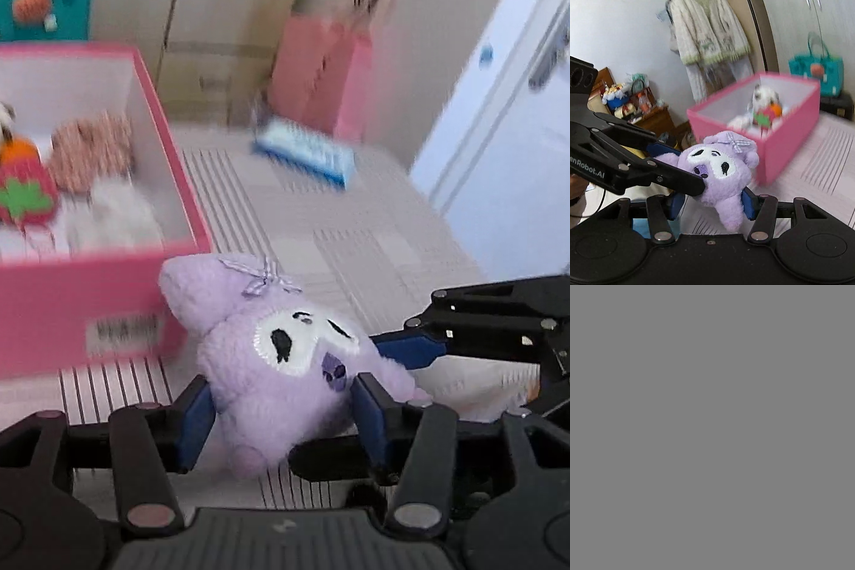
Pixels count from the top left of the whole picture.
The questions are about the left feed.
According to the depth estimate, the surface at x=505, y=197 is 1006 mm from the camera.
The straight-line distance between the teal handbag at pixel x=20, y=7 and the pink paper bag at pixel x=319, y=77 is 666 mm.
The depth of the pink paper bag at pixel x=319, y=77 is 961 mm.
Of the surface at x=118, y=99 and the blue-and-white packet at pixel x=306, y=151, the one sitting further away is the blue-and-white packet at pixel x=306, y=151.
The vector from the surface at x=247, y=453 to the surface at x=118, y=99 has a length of 408 mm.
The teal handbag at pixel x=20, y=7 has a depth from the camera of 621 mm.
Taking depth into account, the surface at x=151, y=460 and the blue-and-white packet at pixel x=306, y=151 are 503 mm apart.
